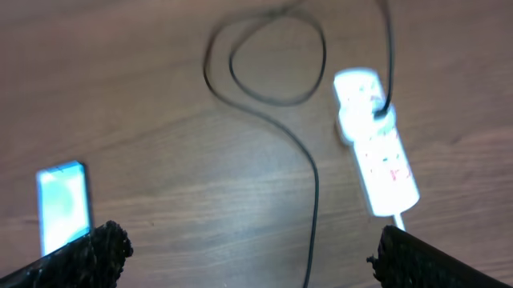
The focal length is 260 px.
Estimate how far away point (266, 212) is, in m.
0.368
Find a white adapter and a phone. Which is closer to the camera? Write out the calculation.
White adapter: at (369, 133), depth ≈ 34.3 cm
Phone: at (62, 195), depth ≈ 39.5 cm
Depths: 34.3 < 39.5
Closer to the camera: white adapter
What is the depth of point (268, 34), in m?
0.434
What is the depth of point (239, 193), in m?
0.378
